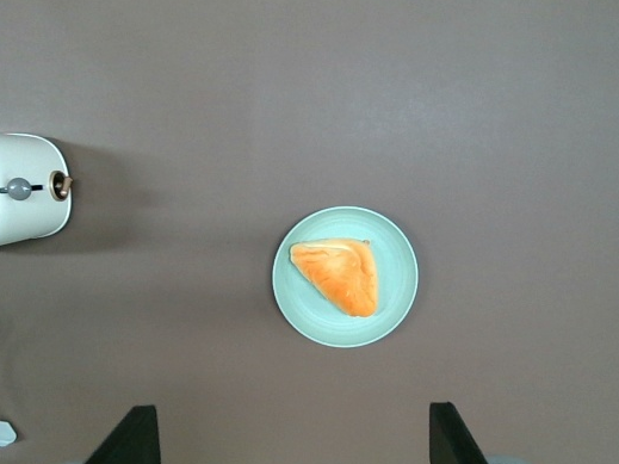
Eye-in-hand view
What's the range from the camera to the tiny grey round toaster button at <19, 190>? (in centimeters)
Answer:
approximately 49.8 cm
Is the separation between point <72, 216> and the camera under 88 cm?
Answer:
yes
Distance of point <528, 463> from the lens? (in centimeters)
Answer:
approximately 68.2 cm
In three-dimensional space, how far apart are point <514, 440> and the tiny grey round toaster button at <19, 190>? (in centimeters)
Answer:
approximately 74.2 cm
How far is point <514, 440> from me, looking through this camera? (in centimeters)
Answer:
approximately 67.7 cm
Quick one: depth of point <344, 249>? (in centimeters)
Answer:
approximately 61.3 cm
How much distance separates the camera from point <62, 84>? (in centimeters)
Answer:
approximately 62.1 cm
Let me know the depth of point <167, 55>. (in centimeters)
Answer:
approximately 61.3 cm
